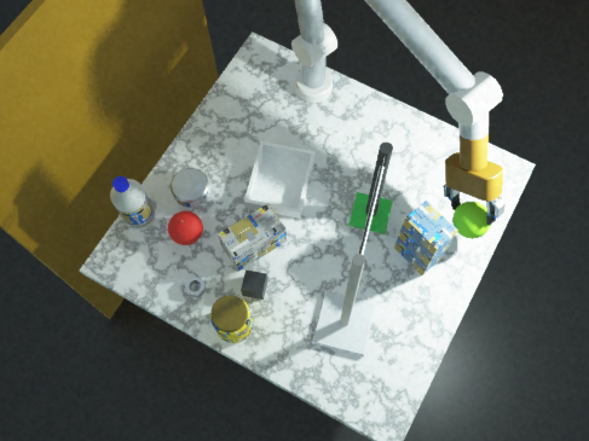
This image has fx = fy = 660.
- Tell me how far into the scene the jar @ (231,319) sits, measured from the camera.
- 4.2 feet.
- Tell me how far into the scene the box @ (253,237) sits, measured from the camera.
- 4.5 feet.
- Tell me how far into the scene pixel (334,300) sits, measured from the camera.
- 4.6 feet.
- Tell me how far into the scene pixel (573,99) sits, measured from the camera.
- 7.9 feet.
- Tell me how far into the scene the can @ (190,187) sits, measured from the camera.
- 4.8 feet.
